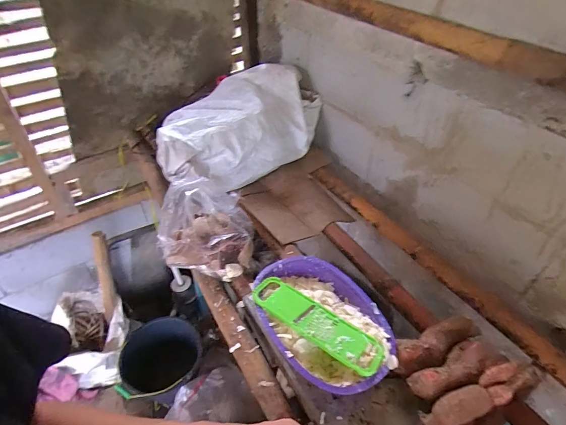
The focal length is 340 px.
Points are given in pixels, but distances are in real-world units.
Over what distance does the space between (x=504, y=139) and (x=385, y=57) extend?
0.40 metres

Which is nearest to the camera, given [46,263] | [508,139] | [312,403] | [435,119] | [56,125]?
[312,403]

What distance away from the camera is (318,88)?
130.9 cm

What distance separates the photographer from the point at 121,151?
1.37 meters

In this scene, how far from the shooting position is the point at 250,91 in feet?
3.98

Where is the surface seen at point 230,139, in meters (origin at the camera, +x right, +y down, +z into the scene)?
(-0.160, -0.224, 1.047)

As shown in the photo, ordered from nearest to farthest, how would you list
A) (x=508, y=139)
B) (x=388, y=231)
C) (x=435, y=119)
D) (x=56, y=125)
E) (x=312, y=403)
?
(x=312, y=403)
(x=508, y=139)
(x=435, y=119)
(x=388, y=231)
(x=56, y=125)

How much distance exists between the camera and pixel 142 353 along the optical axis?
1.38 m

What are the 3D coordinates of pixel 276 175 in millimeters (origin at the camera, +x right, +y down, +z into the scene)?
(-21, -125, 1153)

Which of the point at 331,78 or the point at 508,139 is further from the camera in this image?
the point at 331,78

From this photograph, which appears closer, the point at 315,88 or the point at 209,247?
the point at 209,247

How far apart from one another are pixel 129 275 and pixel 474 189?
1492mm

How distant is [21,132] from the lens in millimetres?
1163

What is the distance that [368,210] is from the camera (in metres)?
1.06

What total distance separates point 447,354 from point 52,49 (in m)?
1.42

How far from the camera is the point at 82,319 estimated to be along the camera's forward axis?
1418mm

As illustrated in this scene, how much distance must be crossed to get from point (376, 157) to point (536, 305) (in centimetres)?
59.5

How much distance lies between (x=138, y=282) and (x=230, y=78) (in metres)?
1.05

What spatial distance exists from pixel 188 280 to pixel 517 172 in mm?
1412

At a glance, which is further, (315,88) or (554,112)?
(315,88)

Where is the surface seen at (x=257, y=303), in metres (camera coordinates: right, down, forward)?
(-0.051, 0.181, 0.687)

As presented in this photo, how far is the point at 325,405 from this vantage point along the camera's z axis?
24.27 inches

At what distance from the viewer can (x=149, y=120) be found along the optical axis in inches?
53.93
